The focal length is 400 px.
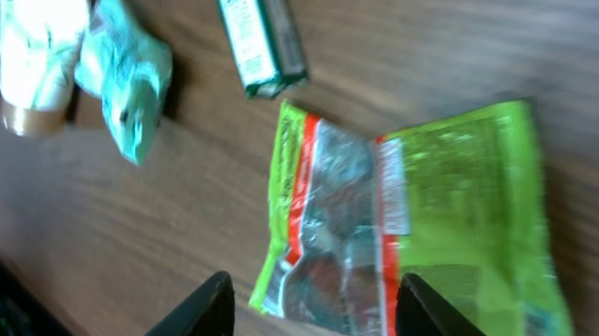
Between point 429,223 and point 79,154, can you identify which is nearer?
point 429,223

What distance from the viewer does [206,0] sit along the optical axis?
269 mm

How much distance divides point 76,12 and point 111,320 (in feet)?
0.947

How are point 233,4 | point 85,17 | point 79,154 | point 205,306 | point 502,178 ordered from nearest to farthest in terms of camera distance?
point 205,306
point 502,178
point 233,4
point 85,17
point 79,154

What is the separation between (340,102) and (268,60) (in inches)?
1.91

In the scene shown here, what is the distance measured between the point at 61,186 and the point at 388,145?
354 mm

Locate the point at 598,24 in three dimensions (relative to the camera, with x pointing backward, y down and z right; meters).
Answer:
(-0.163, -0.062, 0.130)

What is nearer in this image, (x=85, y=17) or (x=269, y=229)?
(x=269, y=229)

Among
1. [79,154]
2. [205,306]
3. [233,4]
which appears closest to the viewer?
[205,306]

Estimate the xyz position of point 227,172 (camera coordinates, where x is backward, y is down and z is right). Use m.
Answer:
(-0.288, 0.003, -0.052)

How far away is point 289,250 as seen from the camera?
244mm

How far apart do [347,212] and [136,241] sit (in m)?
0.225

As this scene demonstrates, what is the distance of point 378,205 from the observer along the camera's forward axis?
0.660 feet

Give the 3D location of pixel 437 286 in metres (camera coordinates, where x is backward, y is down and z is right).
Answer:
(-0.191, 0.057, 0.067)

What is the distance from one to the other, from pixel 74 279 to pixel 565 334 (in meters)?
0.435

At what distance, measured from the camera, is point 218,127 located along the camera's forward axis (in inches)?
11.19

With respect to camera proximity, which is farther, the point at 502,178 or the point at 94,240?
the point at 94,240

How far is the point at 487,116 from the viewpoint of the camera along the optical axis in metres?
0.182

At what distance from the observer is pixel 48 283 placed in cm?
45.5

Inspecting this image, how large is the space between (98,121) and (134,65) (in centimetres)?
13.2

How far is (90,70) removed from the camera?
27.9 centimetres

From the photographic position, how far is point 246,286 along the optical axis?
0.977ft

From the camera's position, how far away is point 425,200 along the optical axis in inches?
7.31
